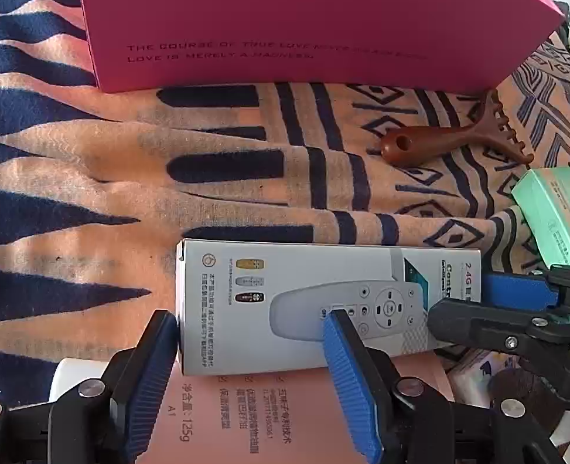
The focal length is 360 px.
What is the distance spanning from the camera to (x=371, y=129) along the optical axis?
204mm

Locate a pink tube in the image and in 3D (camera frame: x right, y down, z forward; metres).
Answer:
(250, 424), at (-0.011, 0.066, 0.111)

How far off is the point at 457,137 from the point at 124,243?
0.678 ft

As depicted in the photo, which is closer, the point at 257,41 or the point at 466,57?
the point at 257,41

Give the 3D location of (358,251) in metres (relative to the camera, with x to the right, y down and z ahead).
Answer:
(0.028, 0.007, 0.136)

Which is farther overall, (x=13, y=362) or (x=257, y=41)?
(x=257, y=41)

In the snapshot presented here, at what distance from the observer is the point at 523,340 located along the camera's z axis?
4.32 inches

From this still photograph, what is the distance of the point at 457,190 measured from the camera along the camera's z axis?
8.07 inches

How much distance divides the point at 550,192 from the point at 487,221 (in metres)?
0.06

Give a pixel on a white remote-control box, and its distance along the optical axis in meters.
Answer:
(279, 284), 0.122 meters

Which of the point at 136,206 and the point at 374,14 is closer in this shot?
the point at 136,206

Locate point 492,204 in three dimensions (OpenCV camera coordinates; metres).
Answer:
(0.139, -0.018, 0.213)

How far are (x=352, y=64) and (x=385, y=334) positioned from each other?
0.15 m

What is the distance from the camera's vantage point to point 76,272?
134mm

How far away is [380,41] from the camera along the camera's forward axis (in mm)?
176

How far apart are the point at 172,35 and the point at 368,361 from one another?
15.3cm

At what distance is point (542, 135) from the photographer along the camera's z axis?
0.899 ft

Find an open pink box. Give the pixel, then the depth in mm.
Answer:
(309, 2), 141 mm

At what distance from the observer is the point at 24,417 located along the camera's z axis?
0.06m

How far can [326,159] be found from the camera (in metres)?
0.17
